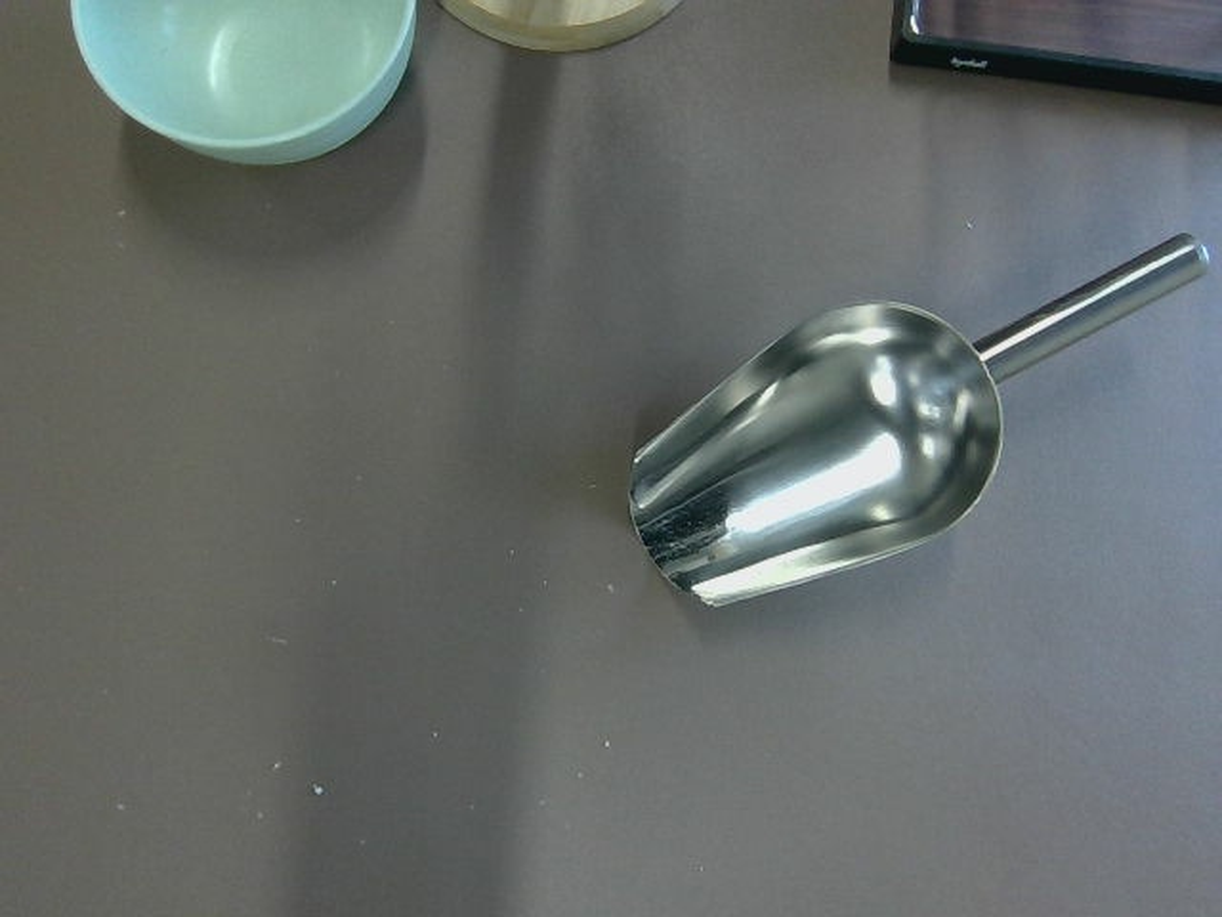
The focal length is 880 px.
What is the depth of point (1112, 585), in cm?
36.9
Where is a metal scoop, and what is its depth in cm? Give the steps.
Location: (821, 449)
Endpoints: (893, 302), (960, 519)
Size in the image = sqrt((960 - 893)^2 + (519 - 302)^2) = 227 px
Physical size: about 8.8 cm
Distance from the camera = focal length * physical size / size in the image = 880 * 8.8 / 227 = 34.1 cm
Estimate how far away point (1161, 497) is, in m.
0.375
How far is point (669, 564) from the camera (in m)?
0.364
